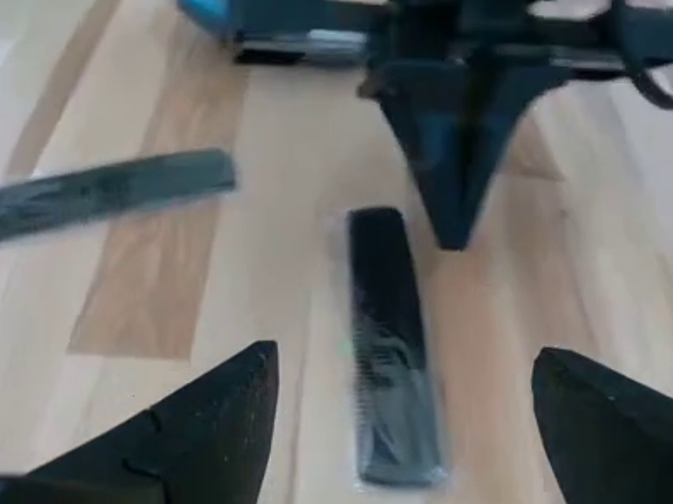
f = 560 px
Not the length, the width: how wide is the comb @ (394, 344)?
I'd estimate 0.028 metres.
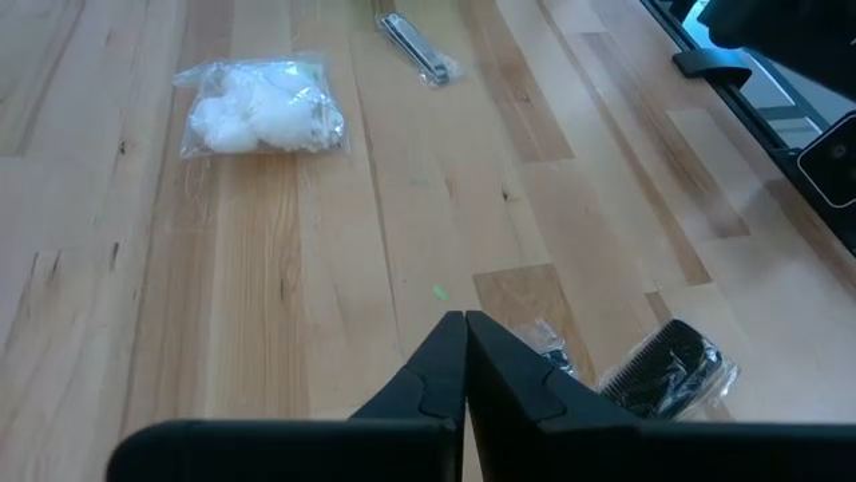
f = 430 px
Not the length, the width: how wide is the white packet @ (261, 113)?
I'd estimate 0.085 metres.
